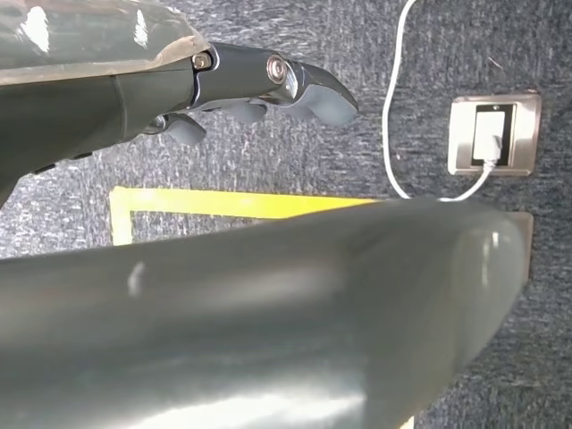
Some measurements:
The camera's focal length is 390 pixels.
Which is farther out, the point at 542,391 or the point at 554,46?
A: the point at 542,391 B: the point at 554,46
A
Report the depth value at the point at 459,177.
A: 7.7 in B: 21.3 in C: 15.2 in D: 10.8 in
B
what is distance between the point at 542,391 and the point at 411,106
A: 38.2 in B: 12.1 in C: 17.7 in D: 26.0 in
C
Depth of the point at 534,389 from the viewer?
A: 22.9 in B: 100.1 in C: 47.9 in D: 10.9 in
A
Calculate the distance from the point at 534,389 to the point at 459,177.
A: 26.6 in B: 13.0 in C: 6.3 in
B
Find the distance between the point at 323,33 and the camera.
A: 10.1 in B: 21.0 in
B
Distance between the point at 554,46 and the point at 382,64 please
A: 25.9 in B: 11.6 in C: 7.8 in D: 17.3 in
C
